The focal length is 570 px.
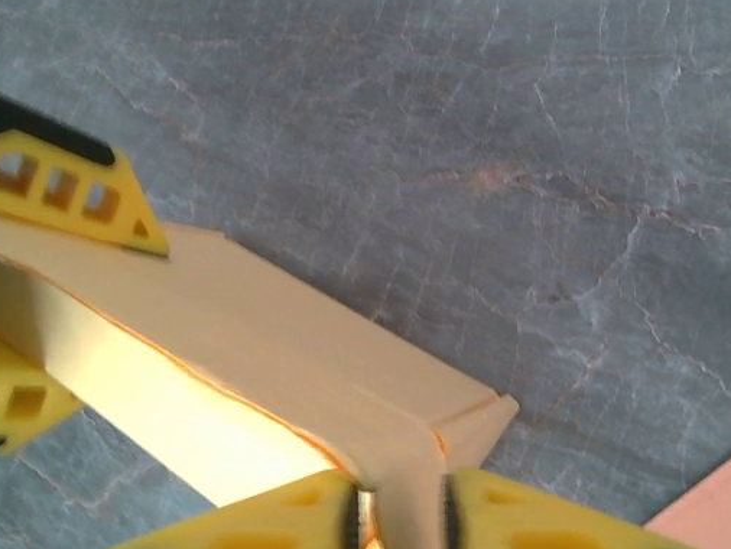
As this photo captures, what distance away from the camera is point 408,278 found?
0.780 ft

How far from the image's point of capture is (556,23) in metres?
0.236

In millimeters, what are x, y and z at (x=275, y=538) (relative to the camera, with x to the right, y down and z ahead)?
(-11, 33, 70)

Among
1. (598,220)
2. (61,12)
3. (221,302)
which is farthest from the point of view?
(61,12)

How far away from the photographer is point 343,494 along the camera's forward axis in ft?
0.260

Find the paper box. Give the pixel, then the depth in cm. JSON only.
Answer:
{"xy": [224, 359], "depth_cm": 12.6}

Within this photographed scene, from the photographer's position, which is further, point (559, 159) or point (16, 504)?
point (16, 504)

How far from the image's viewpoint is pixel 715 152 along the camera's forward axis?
0.203m

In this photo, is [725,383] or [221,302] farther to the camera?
[725,383]

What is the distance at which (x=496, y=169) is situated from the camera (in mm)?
233

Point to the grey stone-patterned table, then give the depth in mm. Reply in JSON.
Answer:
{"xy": [584, 129], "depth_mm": 223}

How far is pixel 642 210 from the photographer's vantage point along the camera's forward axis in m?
0.208

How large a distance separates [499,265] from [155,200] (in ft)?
0.593

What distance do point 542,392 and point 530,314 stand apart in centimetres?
3.0

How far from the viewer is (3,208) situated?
14.2cm

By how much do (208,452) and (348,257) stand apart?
132 mm

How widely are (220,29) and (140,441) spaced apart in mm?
237

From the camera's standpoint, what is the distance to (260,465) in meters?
0.122

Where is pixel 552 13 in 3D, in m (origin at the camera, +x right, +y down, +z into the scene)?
(0.080, -0.112, 0.238)
